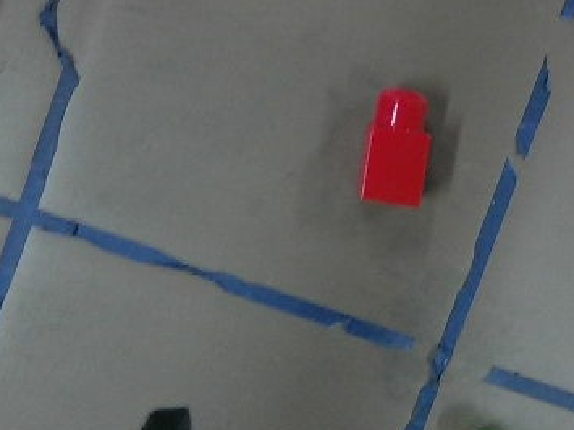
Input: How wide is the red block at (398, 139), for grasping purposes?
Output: 3.2cm.
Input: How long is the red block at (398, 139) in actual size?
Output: 5.8cm.
